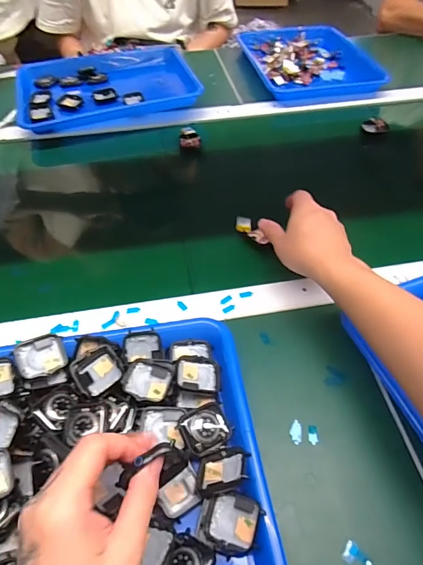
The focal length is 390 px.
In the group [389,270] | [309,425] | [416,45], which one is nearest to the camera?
[309,425]

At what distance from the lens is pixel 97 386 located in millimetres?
360

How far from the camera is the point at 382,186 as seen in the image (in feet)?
4.770

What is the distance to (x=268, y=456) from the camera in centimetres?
35.7

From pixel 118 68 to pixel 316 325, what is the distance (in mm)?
690

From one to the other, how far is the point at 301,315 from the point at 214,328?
100 millimetres

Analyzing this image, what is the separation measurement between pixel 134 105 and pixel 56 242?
0.704 m

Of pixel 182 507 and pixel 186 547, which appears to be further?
pixel 182 507

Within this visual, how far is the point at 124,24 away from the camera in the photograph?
3.107 feet

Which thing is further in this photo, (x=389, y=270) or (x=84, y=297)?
(x=84, y=297)

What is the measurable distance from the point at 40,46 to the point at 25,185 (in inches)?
15.08

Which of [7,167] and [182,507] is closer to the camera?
[182,507]

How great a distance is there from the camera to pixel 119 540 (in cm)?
22.9

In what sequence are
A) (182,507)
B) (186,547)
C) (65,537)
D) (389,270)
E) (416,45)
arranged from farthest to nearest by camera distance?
1. (416,45)
2. (389,270)
3. (182,507)
4. (186,547)
5. (65,537)

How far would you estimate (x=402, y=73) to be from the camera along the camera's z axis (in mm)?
1036

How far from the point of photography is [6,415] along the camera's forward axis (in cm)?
33.8

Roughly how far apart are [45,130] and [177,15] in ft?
1.803

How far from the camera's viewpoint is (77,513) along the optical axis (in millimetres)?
220

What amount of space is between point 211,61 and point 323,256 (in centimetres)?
68.5

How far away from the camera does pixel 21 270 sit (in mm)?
1263

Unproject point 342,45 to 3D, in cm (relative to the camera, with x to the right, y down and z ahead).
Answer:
(29.3, -53.1, 87.7)

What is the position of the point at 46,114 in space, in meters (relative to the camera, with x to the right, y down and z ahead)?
(-0.280, -0.285, 0.664)

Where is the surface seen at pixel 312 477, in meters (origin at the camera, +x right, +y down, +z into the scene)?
(0.089, 0.171, 0.345)
